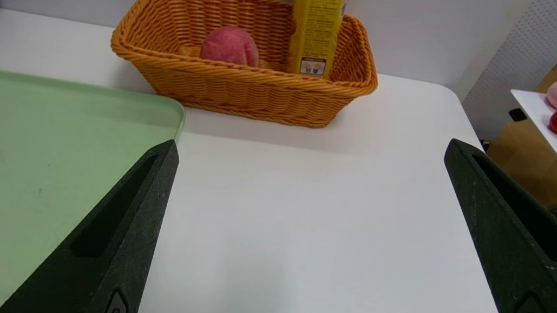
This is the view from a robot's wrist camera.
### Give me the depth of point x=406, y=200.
I'd estimate 40.1 centimeters.

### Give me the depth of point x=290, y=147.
I'd estimate 43.2 centimeters.

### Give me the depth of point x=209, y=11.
I'd estimate 51.0 centimeters.

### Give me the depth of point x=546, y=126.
I'd estimate 102.9 centimeters.

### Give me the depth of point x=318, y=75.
I'd estimate 47.3 centimeters.

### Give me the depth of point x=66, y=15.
I'd estimate 54.9 centimeters.

